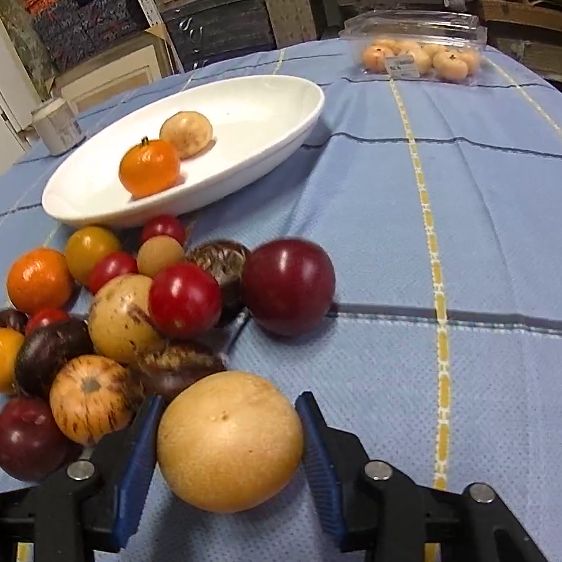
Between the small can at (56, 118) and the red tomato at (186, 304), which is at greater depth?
The small can.
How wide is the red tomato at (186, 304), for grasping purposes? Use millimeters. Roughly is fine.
30 mm.
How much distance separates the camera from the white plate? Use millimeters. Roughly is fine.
305 mm.
